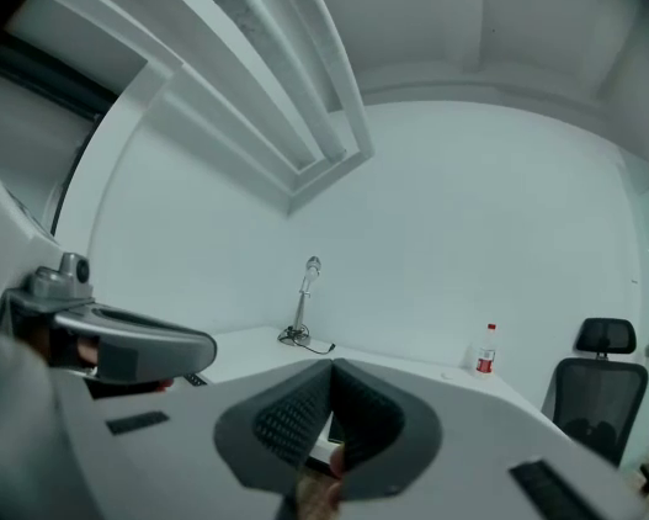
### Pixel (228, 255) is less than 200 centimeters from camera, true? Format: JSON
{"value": true}

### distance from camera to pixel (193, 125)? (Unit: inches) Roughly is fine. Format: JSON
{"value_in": 24}

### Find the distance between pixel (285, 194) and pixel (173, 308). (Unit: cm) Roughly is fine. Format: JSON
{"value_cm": 92}

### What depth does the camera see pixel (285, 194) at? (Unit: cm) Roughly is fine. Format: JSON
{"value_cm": 119}

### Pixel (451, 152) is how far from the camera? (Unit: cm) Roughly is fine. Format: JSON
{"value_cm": 85}

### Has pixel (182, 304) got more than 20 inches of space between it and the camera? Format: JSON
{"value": true}

